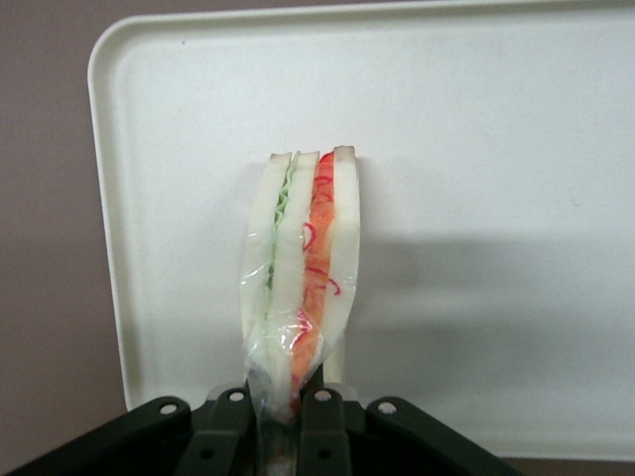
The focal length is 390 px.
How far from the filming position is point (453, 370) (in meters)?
0.242

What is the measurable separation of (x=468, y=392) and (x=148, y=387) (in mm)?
211

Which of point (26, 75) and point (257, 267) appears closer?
point (257, 267)

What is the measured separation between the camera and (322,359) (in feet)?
0.418

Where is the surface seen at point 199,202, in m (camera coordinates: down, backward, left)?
(-0.025, -0.236, 0.074)

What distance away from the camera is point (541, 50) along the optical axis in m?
0.209

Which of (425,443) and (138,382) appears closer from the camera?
(425,443)

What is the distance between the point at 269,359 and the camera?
122 mm

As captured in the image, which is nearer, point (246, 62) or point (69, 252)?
point (246, 62)

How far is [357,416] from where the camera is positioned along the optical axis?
0.114 metres

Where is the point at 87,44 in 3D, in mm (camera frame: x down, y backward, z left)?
(-118, -226, 138)

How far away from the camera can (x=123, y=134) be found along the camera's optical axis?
232mm

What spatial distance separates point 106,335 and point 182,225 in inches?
3.75

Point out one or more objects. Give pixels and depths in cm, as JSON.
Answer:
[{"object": "wrapped wedge", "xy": [299, 288], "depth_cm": 12.9}]

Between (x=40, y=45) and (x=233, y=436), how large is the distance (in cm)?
25.9

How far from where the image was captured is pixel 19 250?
0.252 metres

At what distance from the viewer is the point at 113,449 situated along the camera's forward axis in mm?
93

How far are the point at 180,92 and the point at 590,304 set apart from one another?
0.904 ft
